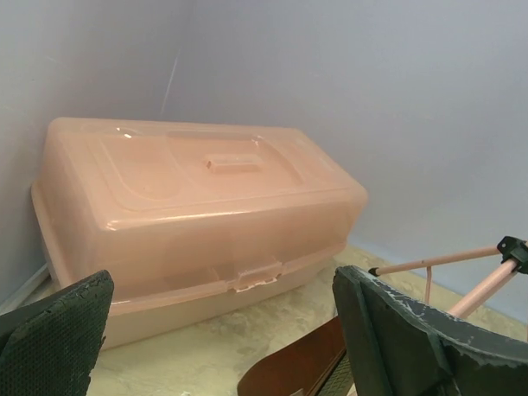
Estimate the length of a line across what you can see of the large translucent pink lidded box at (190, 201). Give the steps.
Actual size ≈ 41.2 cm
Edges: (45, 244), (333, 160)
Apparent size = √((333 − 45)² + (244 − 160)²) = 300 px
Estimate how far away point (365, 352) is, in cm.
11.4
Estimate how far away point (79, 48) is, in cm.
41.8
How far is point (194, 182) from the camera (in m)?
0.406
